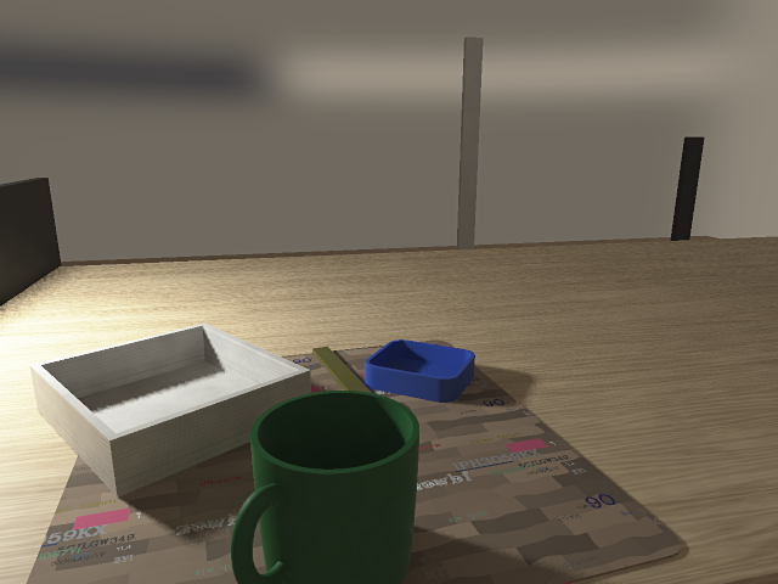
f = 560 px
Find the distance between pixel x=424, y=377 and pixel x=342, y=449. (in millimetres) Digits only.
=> 175
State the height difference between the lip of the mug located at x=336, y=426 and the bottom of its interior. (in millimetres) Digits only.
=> 80
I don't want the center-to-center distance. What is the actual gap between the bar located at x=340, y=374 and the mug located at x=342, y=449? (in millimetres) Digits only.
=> 147
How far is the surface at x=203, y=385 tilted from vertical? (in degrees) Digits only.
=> 90
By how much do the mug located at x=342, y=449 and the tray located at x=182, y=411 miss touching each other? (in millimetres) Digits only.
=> 102
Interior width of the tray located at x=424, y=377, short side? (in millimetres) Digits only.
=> 76
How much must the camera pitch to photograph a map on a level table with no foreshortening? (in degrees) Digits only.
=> 75
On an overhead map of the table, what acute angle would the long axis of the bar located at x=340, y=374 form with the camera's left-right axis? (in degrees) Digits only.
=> 66
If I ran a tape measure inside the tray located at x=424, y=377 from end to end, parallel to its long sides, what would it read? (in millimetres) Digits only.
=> 88
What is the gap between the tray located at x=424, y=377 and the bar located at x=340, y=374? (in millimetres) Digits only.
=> 5
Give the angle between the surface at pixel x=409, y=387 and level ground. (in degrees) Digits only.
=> 90
